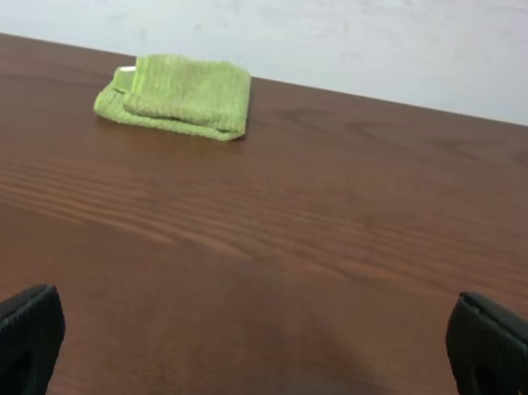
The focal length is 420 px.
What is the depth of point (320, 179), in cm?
42.7
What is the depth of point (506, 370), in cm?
7.5
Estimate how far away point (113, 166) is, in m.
0.408
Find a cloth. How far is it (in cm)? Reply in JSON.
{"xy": [181, 95], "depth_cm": 48.3}
